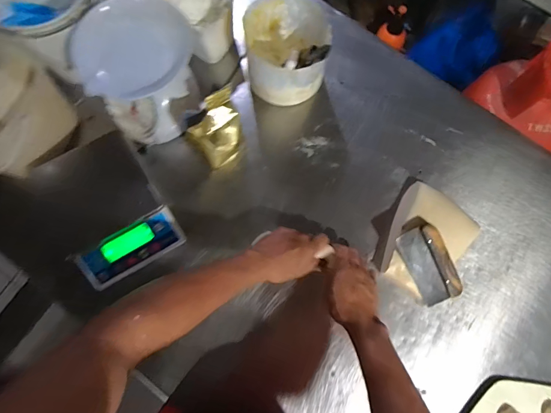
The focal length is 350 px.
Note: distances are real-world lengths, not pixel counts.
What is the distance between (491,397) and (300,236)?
44.6cm

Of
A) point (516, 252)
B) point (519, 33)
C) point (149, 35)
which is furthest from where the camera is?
point (519, 33)

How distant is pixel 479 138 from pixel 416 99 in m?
0.154

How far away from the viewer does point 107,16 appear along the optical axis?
0.607m

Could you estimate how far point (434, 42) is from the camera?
1.415 metres

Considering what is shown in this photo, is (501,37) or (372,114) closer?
(372,114)

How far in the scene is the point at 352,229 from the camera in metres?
0.717

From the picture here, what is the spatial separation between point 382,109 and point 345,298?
1.394ft

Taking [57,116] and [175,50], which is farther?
[57,116]

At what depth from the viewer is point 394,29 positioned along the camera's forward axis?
5.250ft

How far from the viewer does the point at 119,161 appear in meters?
0.644

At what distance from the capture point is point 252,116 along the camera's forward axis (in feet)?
2.601

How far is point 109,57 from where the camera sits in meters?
0.604

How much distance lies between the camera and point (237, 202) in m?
0.734

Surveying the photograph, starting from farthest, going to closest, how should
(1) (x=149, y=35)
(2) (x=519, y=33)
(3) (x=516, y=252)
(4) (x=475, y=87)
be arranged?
(2) (x=519, y=33), (4) (x=475, y=87), (3) (x=516, y=252), (1) (x=149, y=35)

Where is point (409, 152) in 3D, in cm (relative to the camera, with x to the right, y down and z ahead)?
(28.6, -11.4, 74.7)

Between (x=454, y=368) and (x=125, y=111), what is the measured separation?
0.796 m

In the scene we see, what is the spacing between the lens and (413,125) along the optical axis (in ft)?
2.476

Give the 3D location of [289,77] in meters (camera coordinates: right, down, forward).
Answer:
(0.025, -0.230, 0.632)

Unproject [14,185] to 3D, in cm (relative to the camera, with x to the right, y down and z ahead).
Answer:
(-49.7, -3.9, 68.7)

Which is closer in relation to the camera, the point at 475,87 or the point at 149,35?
the point at 149,35

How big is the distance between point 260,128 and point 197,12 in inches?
11.21

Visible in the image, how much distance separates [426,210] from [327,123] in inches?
10.79
